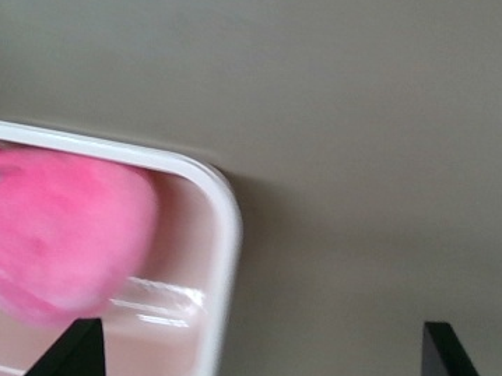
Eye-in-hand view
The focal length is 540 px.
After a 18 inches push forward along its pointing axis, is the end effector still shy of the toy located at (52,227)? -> no
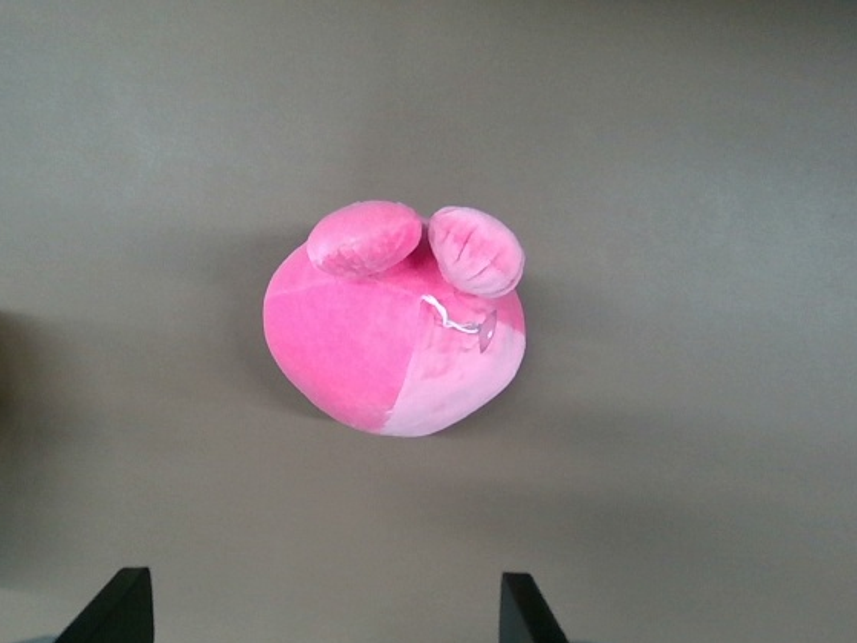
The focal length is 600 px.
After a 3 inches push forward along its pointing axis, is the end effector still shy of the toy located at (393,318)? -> yes
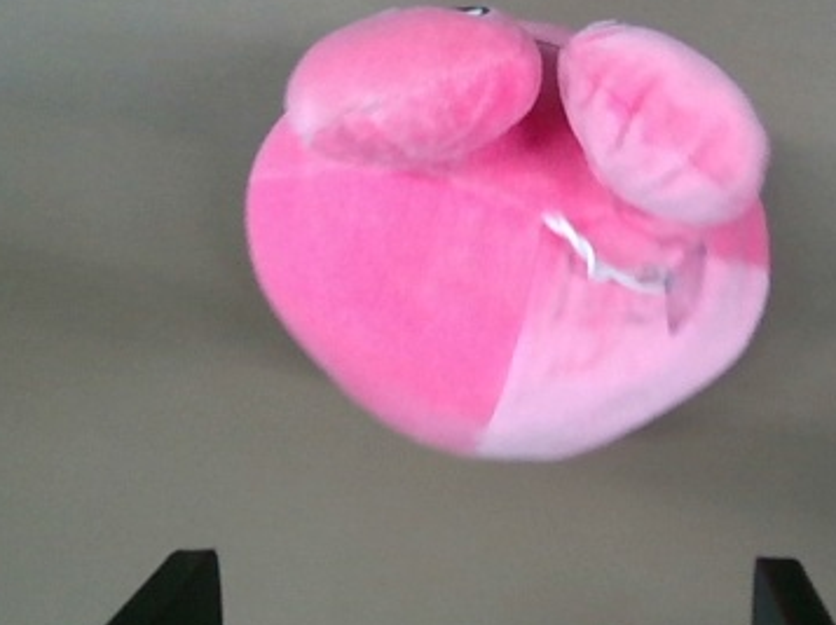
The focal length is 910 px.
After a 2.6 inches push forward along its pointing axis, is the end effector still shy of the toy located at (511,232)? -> yes
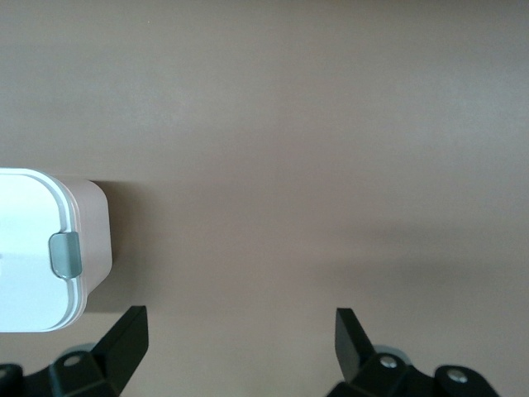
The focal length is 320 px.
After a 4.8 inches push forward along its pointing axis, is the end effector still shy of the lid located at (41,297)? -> yes
